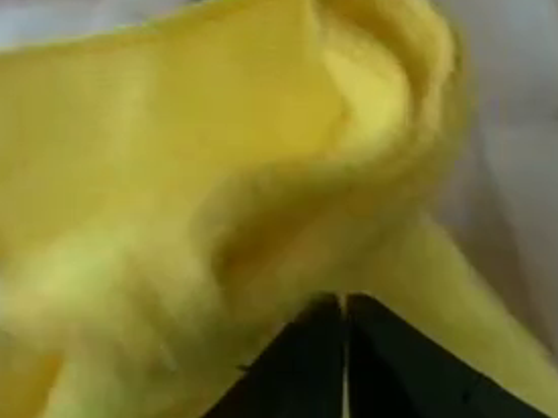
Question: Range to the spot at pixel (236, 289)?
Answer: approximately 10.5 cm

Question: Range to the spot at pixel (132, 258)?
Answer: approximately 10.8 cm

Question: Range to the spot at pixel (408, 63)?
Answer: approximately 10.5 cm

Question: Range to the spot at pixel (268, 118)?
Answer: approximately 11.7 cm

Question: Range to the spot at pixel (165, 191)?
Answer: approximately 11.9 cm

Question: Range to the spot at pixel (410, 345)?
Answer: approximately 8.4 cm

